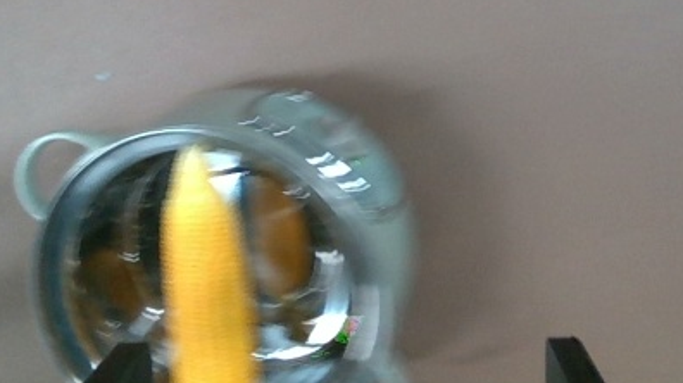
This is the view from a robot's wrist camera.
The remaining forward travel before the fingers are even with the pot at (375, 233) is 268 mm.
The lateral move that lines the hand up with the corn at (207, 283) is 106 mm left.
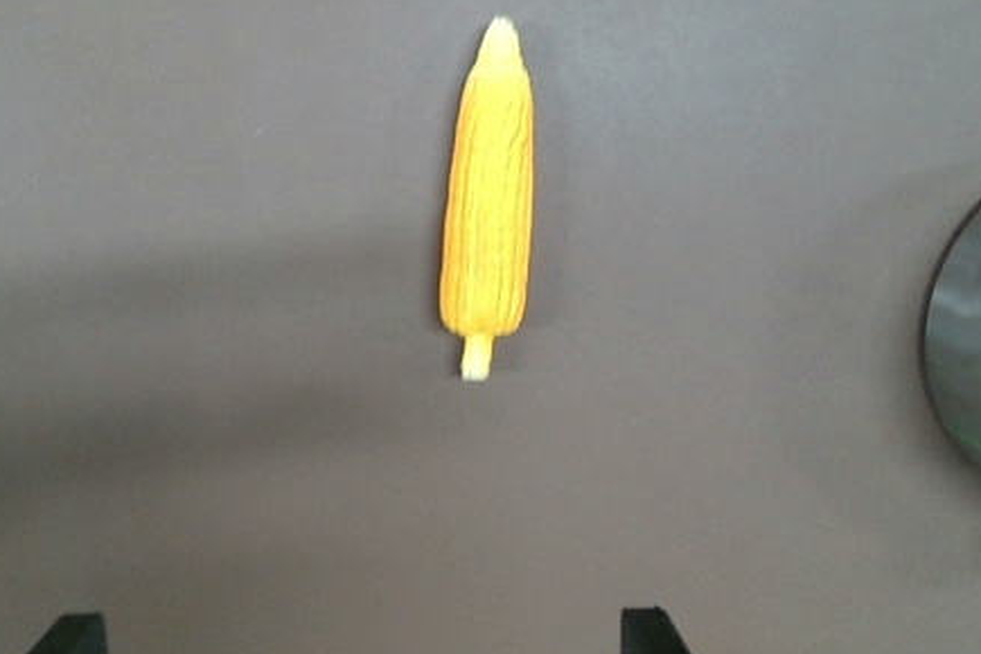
The remaining forward travel before the fingers are even with the corn at (488, 199) is 342 mm.
The lateral move that lines the hand up with the corn at (488, 199) is 50 mm right.
